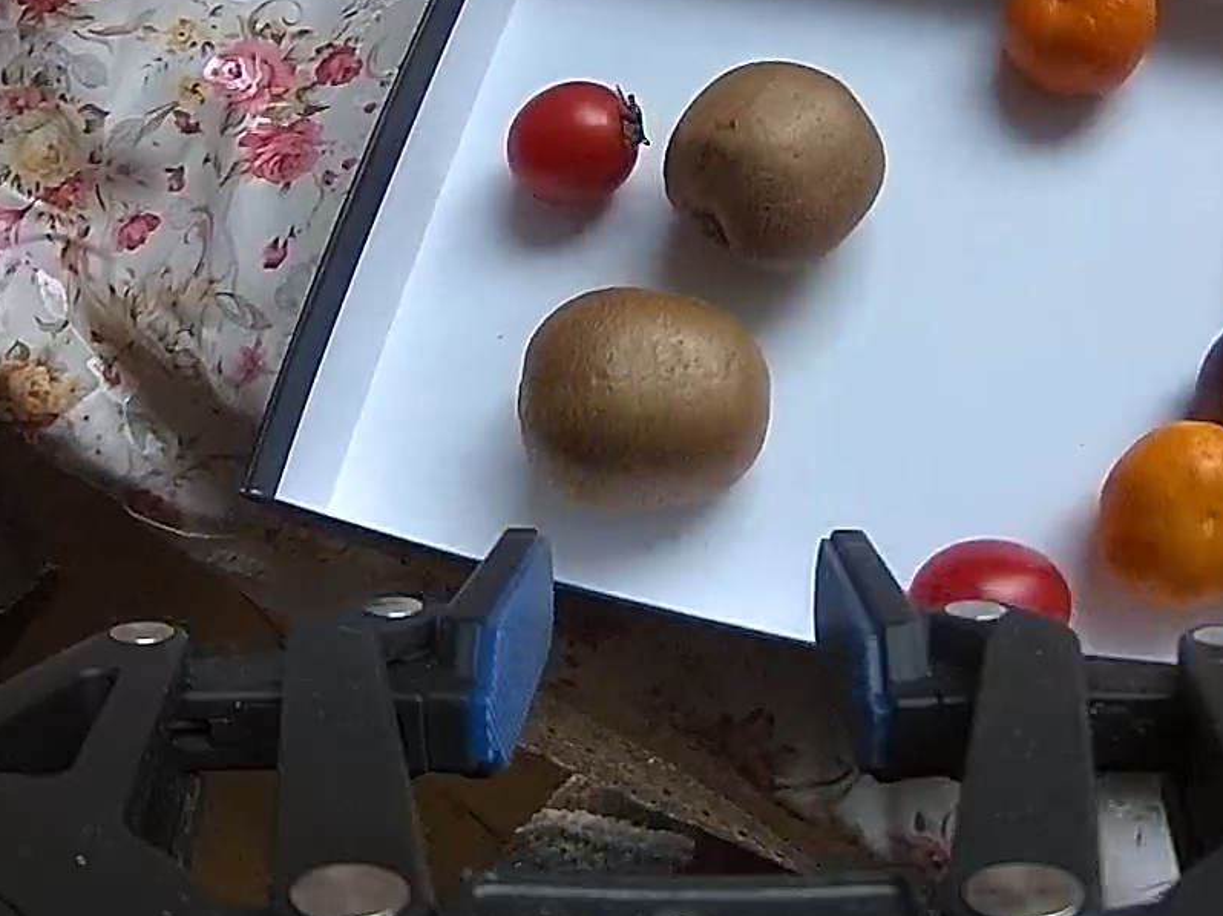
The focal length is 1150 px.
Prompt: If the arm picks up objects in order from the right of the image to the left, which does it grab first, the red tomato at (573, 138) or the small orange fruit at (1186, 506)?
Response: The small orange fruit.

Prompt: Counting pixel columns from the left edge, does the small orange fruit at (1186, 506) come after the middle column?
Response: Yes.

